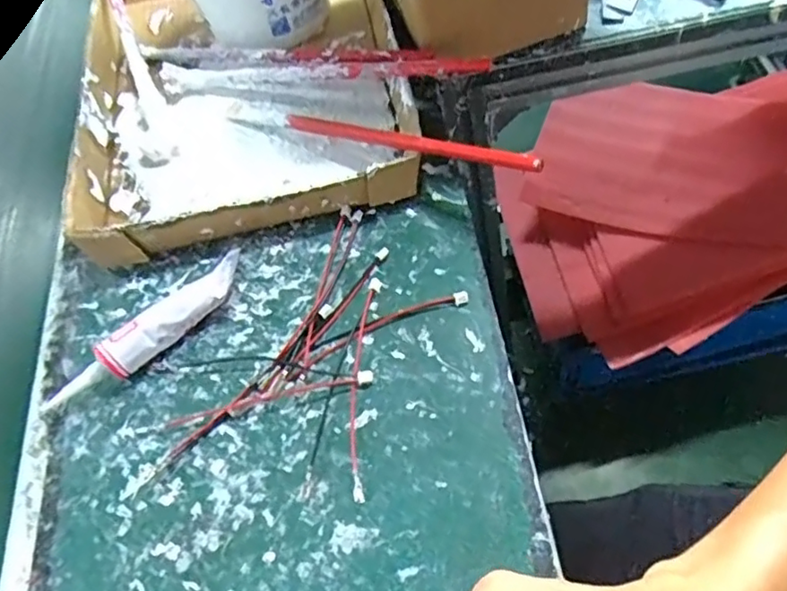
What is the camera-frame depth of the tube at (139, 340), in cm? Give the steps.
Opposite edges: (40, 411), (236, 270)
Actual size across the line of sight ≈ 14.6 cm
Apparent size = √((236 - 40)² + (411 - 270)²) = 241 px
Focal length ≈ 610 px
Depth = focal length · actual size / apparent size = 610 · 14.6 / 241 = 37.0 cm
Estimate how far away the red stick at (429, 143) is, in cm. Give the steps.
Opposite edges: (287, 122), (542, 165)
Actual size across the line of sight ≈ 17.4 cm
Apparent size = √((542 - 287)² + (165 - 122)²) = 259 px
Depth = focal length · actual size / apparent size = 610 · 17.4 / 259 = 41.0 cm
